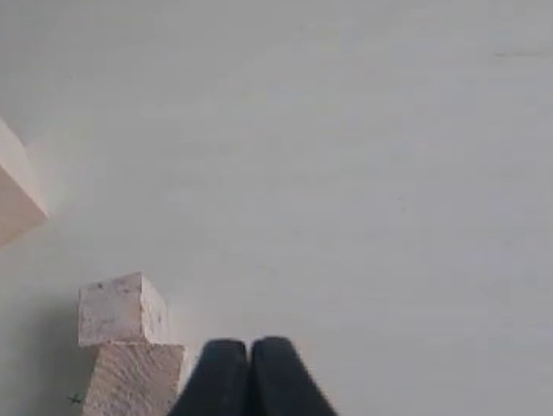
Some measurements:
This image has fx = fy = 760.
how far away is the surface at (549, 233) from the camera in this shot 16.6 inches
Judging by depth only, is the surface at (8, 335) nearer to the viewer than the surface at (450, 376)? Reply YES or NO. NO
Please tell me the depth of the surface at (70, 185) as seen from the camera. 21.0 inches
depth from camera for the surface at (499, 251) 16.7 inches
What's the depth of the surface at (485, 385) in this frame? 15.2 inches
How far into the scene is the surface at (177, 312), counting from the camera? 17.9 inches
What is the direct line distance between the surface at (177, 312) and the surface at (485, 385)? 7.0 inches
